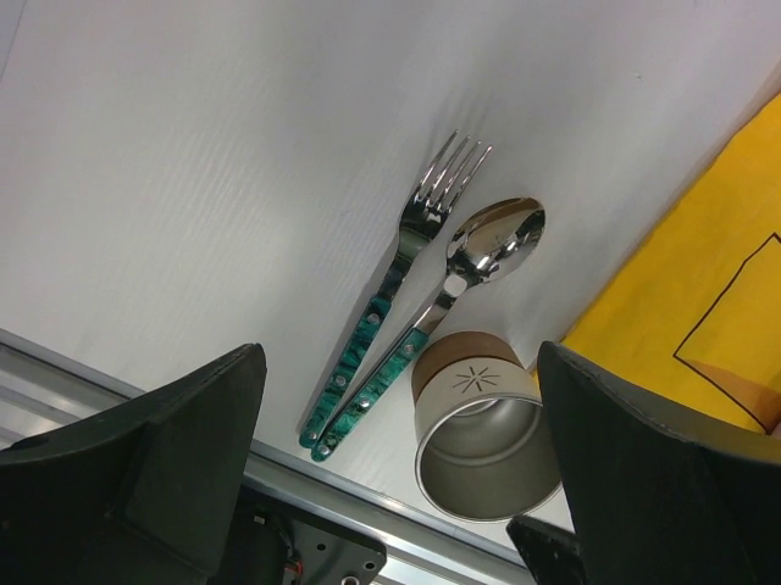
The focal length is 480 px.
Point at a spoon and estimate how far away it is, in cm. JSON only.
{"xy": [497, 238], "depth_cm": 25.0}
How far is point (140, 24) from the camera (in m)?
0.223
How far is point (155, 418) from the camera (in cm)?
8.7
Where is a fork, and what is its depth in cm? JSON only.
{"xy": [441, 185], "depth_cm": 25.7}
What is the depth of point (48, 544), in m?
0.062
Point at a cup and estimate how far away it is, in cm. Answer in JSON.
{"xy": [486, 468], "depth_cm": 27.1}
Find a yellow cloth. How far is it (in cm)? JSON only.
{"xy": [685, 323], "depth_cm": 29.5}
